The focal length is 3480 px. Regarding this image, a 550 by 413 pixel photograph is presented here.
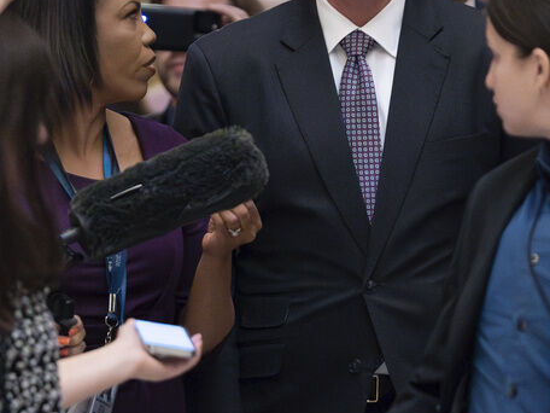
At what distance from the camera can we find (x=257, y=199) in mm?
7646

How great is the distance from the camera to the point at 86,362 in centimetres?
562

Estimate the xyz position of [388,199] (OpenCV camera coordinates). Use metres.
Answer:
(0.25, -0.01, 7.53)

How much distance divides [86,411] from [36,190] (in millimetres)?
1566

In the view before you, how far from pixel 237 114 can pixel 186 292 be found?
0.48 meters

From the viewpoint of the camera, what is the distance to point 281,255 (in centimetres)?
762

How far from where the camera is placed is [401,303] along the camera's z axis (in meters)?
7.46

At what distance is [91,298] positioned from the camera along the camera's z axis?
7.41 m

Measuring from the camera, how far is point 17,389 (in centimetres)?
540

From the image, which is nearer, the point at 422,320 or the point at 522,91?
the point at 522,91

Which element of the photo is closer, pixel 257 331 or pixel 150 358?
pixel 150 358

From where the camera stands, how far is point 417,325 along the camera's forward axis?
748 cm

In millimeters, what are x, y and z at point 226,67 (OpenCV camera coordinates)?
(-109, -312, 7783)

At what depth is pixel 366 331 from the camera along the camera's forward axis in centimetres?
752

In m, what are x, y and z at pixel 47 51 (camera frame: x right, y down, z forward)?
(-0.37, -0.25, 5.64)

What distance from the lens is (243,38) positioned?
25.8 ft

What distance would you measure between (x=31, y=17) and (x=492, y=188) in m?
1.93

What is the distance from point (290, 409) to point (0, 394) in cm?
230

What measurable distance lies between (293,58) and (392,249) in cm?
55

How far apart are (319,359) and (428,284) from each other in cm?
29
